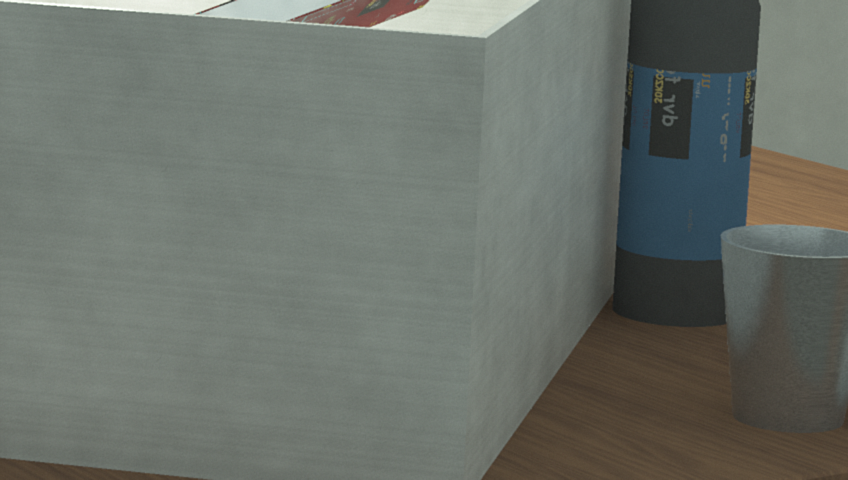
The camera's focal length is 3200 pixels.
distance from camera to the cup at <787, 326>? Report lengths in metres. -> 1.63 metres
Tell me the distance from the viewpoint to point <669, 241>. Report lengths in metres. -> 1.86 metres
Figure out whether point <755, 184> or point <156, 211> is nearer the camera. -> Point <156, 211>
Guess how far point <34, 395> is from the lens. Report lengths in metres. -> 1.52 metres
